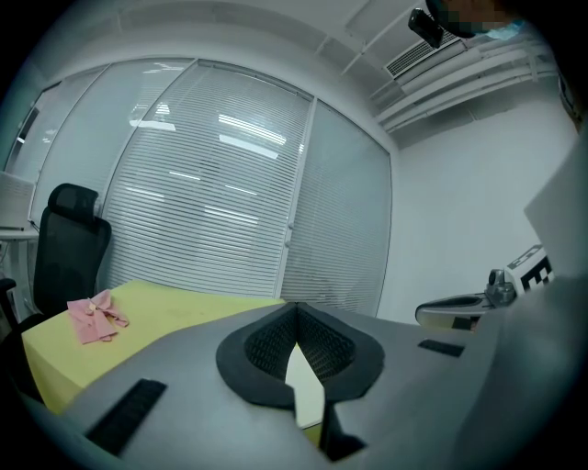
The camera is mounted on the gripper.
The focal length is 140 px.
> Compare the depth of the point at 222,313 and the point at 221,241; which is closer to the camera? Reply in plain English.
In the depth comparison of the point at 222,313 and the point at 221,241, the closer one is the point at 222,313.
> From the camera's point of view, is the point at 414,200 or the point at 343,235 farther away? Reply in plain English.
Out of the point at 343,235 and the point at 414,200, the one further from the camera is the point at 414,200.
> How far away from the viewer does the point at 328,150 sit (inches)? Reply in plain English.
Looking through the camera, the point at 328,150 is about 37 inches away.
